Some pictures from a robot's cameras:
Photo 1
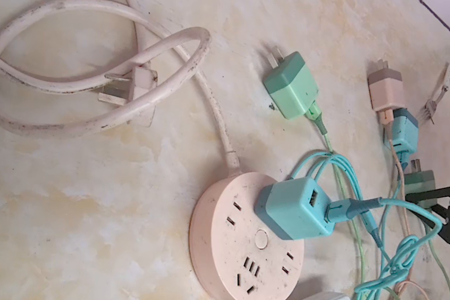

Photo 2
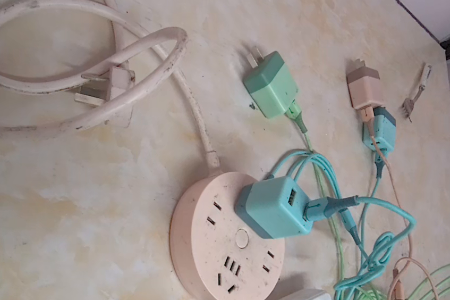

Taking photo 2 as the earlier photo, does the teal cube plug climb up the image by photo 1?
yes

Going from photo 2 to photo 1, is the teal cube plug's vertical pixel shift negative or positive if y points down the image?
negative

